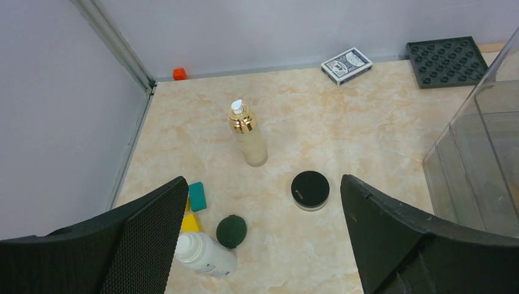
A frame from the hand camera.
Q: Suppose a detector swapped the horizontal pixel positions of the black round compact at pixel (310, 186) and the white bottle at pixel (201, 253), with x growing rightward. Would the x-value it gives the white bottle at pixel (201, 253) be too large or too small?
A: too large
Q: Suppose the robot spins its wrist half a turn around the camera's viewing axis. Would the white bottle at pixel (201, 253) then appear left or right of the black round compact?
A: right
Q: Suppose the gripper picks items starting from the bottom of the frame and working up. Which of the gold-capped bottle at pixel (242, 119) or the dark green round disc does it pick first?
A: the dark green round disc
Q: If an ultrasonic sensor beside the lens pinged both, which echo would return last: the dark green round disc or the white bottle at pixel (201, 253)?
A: the dark green round disc
